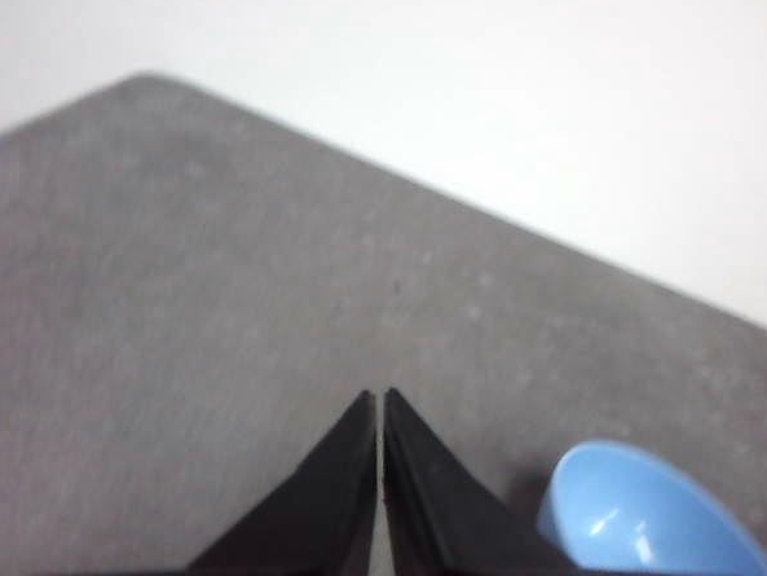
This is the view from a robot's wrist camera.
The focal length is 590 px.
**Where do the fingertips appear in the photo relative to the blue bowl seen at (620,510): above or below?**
above

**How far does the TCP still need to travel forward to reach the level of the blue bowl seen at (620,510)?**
approximately 17.2 cm

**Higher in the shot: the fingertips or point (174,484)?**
the fingertips

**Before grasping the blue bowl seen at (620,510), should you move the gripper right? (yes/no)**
yes

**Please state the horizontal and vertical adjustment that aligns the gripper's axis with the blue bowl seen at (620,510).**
right: 14.1 cm and down: 18.7 cm

